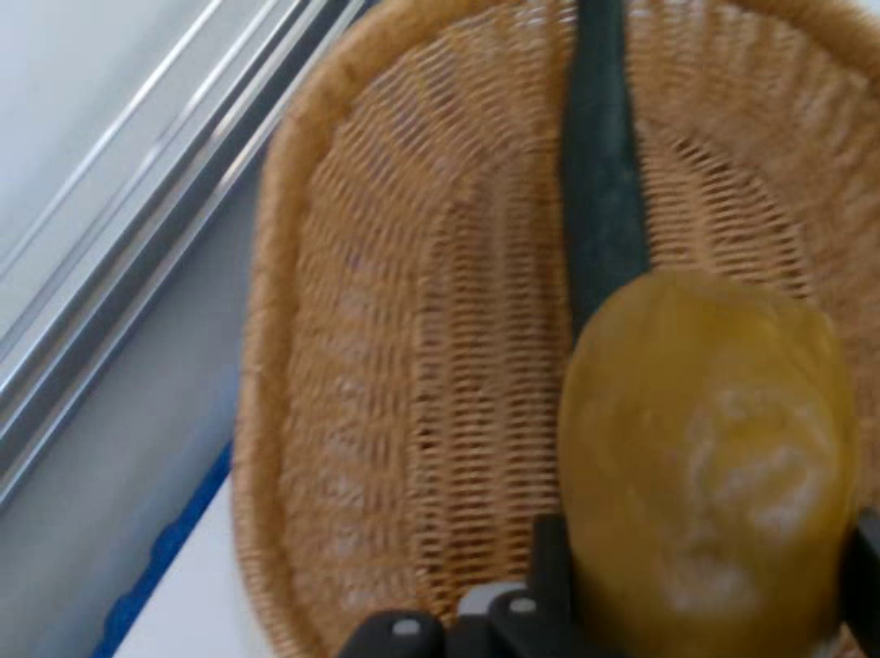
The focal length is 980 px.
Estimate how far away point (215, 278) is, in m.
0.49
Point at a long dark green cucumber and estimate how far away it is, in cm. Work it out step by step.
Pixel: (602, 179)
Endpoints: (561, 173), (640, 166)
Size in the image = √((640 − 561)² + (173 − 166)²) = 79 px
True size ≈ 3.2 cm
Distance from the camera = focal length × true size ÷ size in the image = 980 × 3.2 ÷ 79 = 39.7 cm
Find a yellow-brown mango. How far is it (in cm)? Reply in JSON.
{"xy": [711, 504], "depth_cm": 14.8}
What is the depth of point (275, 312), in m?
0.38
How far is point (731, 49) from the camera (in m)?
0.45
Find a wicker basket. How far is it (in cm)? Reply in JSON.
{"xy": [373, 405], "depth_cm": 40.2}
